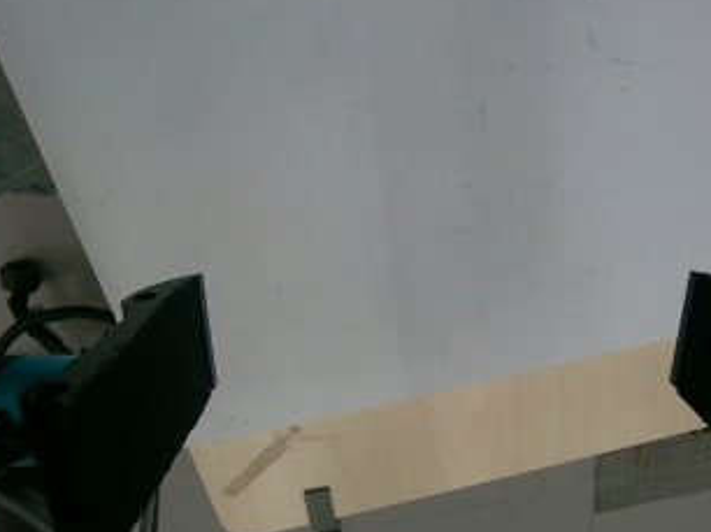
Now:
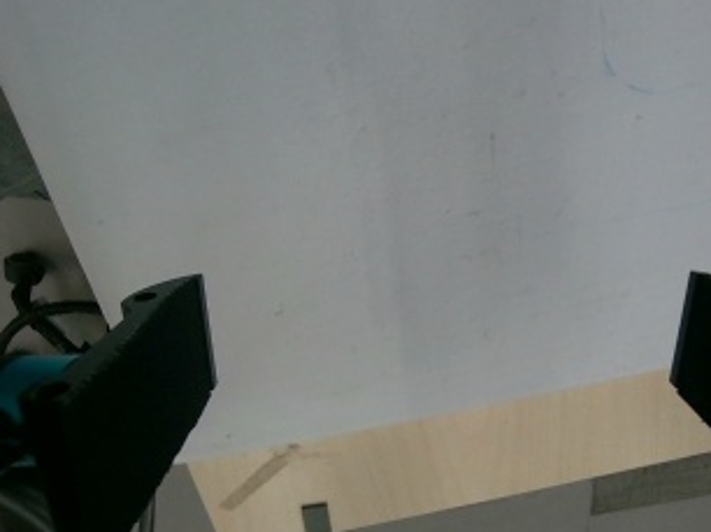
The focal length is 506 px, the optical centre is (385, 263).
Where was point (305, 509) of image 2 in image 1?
[308, 494]
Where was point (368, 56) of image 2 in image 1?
[359, 33]
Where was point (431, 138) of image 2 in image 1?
[422, 112]
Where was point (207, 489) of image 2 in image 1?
[210, 475]
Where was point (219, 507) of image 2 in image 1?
[222, 493]
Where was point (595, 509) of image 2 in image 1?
[599, 507]
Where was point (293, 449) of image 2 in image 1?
[295, 431]
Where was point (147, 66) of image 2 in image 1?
[144, 45]
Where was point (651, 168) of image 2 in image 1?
[638, 139]
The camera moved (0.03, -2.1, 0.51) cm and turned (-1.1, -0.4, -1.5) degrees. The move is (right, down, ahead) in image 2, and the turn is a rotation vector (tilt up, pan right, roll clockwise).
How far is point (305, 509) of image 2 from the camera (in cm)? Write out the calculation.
In image 1: (308, 494)
Lens distortion: small
Without the rotation = (308, 494) rotated by (1.1, 0.4, 1.5) degrees = (306, 480)
Shift in y = 480 - 509 = -29 px
Pixels from centre = 480 - 263 = 217 px
Depth = (focal length * move down - pixels from centre * move ahead) / shift = (506 * (-2.1) - 217 * 0.51) / (-29) = (-1062.6 - 110.67) / (-29) = -1173.27 / (-29) = 40.5 cm
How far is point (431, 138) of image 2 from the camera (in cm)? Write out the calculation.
In image 1: (422, 112)
Lens distortion: small
Without the rotation = (422, 112) rotated by (1.1, 0.4, 1.5) degrees = (430, 102)
Shift in y = 102 - 138 = -36 px
Pixels from centre = 102 - 263 = -161 px
Depth = (focal length * move down - pixels from centre * move ahead) / shift = (506 * (-2.1) - (-161) * 0.51) / (-36) = (-1062.6 - (-82.11)) / (-36) = -980.49 / (-36) = 27.2 cm
